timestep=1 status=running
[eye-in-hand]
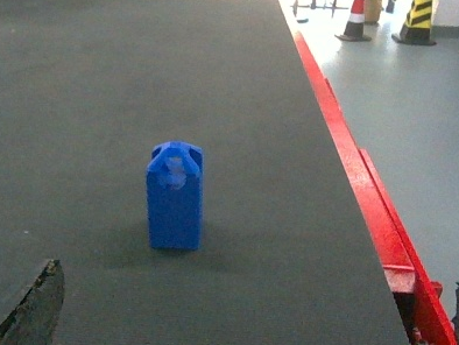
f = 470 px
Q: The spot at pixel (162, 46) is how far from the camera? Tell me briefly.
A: Roughly 97.7cm.
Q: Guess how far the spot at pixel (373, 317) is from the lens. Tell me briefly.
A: 37.1cm or so.
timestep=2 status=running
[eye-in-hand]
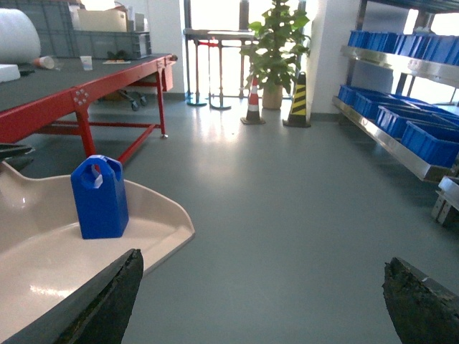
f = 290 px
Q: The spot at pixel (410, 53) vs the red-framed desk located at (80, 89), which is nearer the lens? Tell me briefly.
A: The red-framed desk located at (80, 89) is closer to the camera.
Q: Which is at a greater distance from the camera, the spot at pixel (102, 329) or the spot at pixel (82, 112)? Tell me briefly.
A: The spot at pixel (82, 112), I'd say.
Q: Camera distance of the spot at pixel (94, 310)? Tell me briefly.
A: 6.9cm, roughly.
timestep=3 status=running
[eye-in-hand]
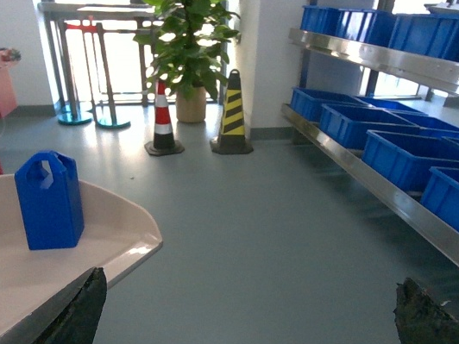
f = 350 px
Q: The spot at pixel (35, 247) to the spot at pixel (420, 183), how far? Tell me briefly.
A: ~165.3cm
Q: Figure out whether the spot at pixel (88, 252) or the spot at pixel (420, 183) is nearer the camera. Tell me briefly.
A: The spot at pixel (88, 252) is in front.
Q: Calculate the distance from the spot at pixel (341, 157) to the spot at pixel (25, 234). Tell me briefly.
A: approx 190.8cm
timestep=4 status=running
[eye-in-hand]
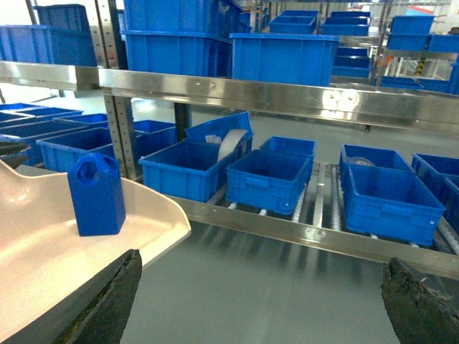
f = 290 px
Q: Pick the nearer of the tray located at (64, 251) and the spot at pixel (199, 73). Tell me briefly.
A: Pretty sure it's the tray located at (64, 251).
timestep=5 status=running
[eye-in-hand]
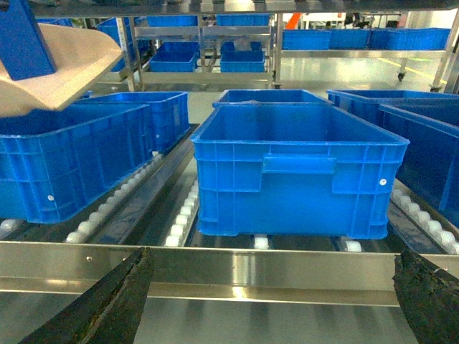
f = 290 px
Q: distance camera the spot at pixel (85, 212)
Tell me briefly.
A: That's 62.8cm.
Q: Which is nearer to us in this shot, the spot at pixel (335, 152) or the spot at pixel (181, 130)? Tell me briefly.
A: The spot at pixel (335, 152), it seems.
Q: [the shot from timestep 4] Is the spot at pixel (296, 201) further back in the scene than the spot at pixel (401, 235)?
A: Yes
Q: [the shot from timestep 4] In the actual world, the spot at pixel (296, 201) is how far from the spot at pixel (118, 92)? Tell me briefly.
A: I'd say 92.2cm.
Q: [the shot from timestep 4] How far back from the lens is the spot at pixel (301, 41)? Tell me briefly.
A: About 88.9cm.
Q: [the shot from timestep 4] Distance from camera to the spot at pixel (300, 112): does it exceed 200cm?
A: No
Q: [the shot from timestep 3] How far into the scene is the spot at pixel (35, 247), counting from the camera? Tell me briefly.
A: 32.3cm from the camera.
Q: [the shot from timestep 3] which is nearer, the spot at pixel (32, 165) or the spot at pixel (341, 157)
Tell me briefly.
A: the spot at pixel (32, 165)
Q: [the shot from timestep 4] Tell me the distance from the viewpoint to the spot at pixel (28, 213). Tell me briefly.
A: Around 31.8cm.
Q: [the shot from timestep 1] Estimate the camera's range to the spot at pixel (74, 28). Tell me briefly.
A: 106.3cm.
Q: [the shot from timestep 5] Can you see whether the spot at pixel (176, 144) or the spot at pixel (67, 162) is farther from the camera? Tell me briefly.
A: The spot at pixel (176, 144) is further.
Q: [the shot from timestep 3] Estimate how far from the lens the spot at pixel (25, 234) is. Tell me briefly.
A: Close to 34.1cm.
